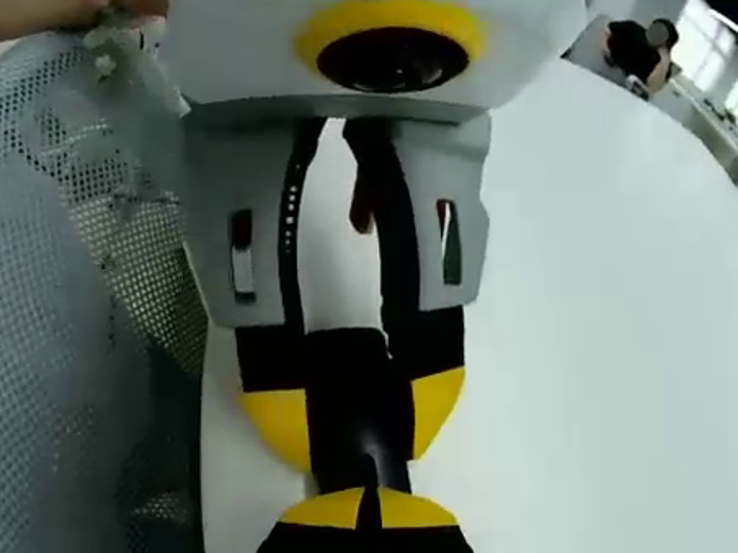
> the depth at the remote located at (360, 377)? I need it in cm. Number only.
13.7
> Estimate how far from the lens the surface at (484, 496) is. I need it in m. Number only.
0.129
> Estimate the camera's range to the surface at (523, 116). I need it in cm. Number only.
33.0
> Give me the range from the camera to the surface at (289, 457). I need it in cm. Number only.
12.1
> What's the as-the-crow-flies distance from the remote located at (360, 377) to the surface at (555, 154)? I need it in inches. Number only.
11.8
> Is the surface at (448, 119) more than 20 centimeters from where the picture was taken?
No.
